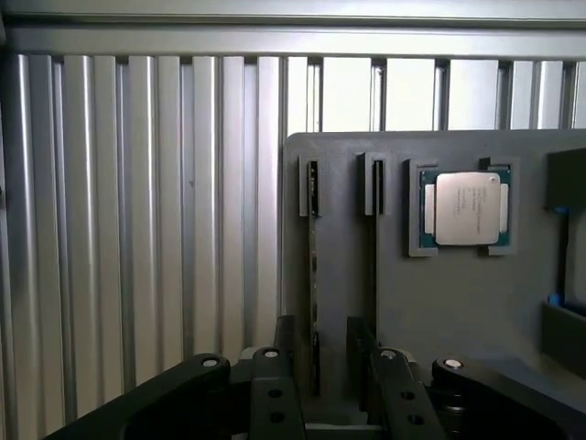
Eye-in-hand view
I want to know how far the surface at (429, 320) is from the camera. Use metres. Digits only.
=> 0.23
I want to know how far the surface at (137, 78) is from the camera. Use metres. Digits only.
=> 0.22
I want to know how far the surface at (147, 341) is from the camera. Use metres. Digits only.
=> 0.24
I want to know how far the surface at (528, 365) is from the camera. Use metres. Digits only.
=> 0.23
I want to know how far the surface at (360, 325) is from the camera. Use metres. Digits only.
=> 0.14
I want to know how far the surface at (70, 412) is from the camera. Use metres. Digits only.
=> 0.24
